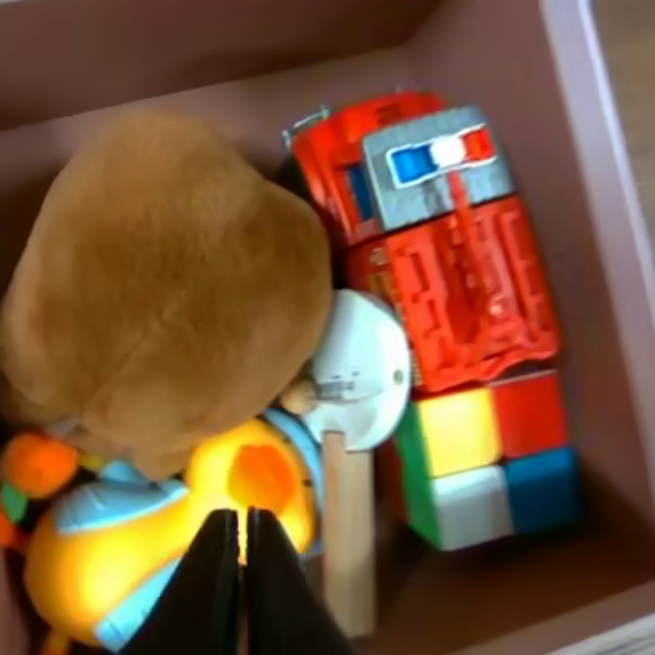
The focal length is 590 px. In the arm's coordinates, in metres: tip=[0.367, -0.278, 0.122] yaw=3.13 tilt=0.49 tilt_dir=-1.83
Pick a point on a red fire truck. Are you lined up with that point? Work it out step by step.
Red fire truck: pixel (448, 239)
Where the gripper would land: (208, 445)
Offset right in the picture ≈ 0.065 m
Offset up in the picture ≈ 0.061 m
Picture right, in the arm's axes = (cos(yaw), sin(yaw)) = (cos(3.13), sin(3.13)) = (-1.000, 0.012)
Picture up, in the arm's axes = (-sin(yaw), cos(yaw)) = (-0.012, -1.000)
Move = offset right × picture right + offset up × picture up = 0.065 × (-1.000, 0.012) + 0.061 × (-0.012, -1.000) = (-0.066, -0.060) m
Target = tip + move = (0.367, -0.278) + (-0.066, -0.060) = (0.301, -0.338) m
Length of the move = √((-0.066)² + (-0.060)²) = 0.089 m
Lined up (within 0.02 m)? 0.089 ≥ 0.02, so no
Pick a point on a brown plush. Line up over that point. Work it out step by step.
Brown plush: pixel (166, 293)
Where the gripper would land: (208, 445)
Offset right in the picture ≈ -0.013 m
Offset up in the picture ≈ 0.044 m
Picture right, in the arm's axes = (cos(yaw), sin(yaw)) = (cos(3.13), sin(3.13)) = (-1.000, 0.012)
Picture up, in the arm's axes = (-sin(yaw), cos(yaw)) = (-0.012, -1.000)
Move = offset right × picture right + offset up × picture up = -0.013 × (-1.000, 0.012) + 0.044 × (-0.012, -1.000) = (0.012, -0.044) m
Target = tip + move = (0.367, -0.278) + (0.012, -0.044) = (0.379, -0.322) m
Length of the move = √(0.012² + (-0.044)²) = 0.046 m
Lined up before moving (within 0.02 m)? 0.046 ≥ 0.02, so no
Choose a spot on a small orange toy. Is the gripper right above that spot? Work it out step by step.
Small orange toy: pixel (31, 463)
Where the gripper would land: (208, 445)
Offset right in the picture ≈ -0.052 m
Offset up in the picture ≈ -0.006 m
Picture right, in the arm's axes = (cos(yaw), sin(yaw)) = (cos(3.13), sin(3.13)) = (-1.000, 0.012)
Picture up, in the arm's axes = (-sin(yaw), cos(yaw)) = (-0.012, -1.000)
Move = offset right × picture right + offset up × picture up = -0.052 × (-1.000, 0.012) + (-0.006) × (-0.012, -1.000) = (0.052, 0.005) m
Target = tip + move = (0.367, -0.278) + (0.052, 0.005) = (0.419, -0.273) m
Length of the move = √(0.052² + 0.005²) = 0.052 m
Lined up (within 0.02 m)? 0.052 ≥ 0.02, so no
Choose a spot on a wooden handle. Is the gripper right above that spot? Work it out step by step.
Wooden handle: pixel (348, 539)
Where the gripper would land: (208, 445)
Offset right in the picture ≈ 0.041 m
Offset up in the picture ≈ -0.028 m
Picture right, in the arm's axes = (cos(yaw), sin(yaw)) = (cos(3.13), sin(3.13)) = (-1.000, 0.012)
Picture up, in the arm's axes = (-sin(yaw), cos(yaw)) = (-0.012, -1.000)
Move = offset right × picture right + offset up × picture up = 0.041 × (-1.000, 0.012) + (-0.028) × (-0.012, -1.000) = (-0.041, 0.028) m
Target = tip + move = (0.367, -0.278) + (-0.041, 0.028) = (0.326, -0.250) m
Length of the move = √((-0.041)² + 0.028²) = 0.050 m
Lined up (within 0.02 m)? 0.050 ≥ 0.02, so no
